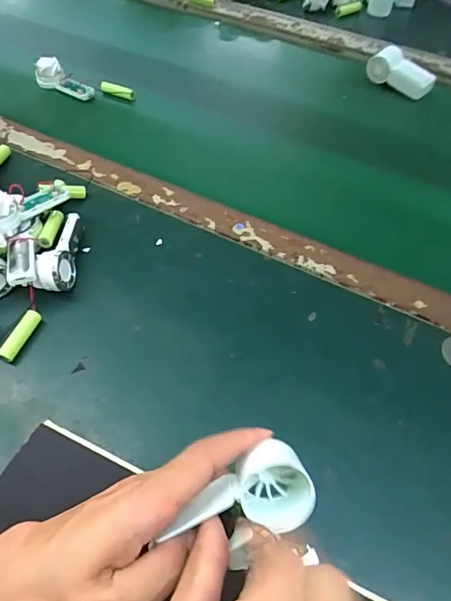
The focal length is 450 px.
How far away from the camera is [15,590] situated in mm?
204

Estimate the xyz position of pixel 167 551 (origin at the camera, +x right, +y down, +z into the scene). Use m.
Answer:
(-0.029, 0.128, 0.231)

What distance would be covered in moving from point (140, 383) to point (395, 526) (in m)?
0.238

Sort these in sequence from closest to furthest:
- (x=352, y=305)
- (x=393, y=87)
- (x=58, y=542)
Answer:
(x=58, y=542)
(x=352, y=305)
(x=393, y=87)

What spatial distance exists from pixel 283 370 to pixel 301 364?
18mm

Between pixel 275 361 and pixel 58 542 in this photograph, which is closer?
pixel 58 542

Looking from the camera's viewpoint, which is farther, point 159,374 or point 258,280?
point 258,280

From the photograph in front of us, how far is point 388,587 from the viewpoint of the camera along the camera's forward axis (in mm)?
320

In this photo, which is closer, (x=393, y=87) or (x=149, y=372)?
(x=149, y=372)

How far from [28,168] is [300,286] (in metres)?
0.395

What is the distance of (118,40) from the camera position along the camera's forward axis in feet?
2.550

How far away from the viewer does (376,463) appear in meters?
0.371

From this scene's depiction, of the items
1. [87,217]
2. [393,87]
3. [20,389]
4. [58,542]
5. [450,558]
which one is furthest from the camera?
[393,87]

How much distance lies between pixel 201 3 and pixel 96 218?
52.0 centimetres

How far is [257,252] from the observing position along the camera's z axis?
1.612 ft

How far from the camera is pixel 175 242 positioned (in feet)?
1.642

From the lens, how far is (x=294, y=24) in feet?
2.419

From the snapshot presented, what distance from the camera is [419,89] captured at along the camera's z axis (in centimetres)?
64.4

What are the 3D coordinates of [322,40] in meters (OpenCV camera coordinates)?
(0.155, -0.419, 0.725)

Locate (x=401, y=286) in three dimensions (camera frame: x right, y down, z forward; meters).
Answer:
(0.179, -0.014, 0.460)

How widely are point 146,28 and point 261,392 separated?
2.281ft

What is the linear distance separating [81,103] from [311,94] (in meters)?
0.352

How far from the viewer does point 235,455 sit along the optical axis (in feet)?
0.833
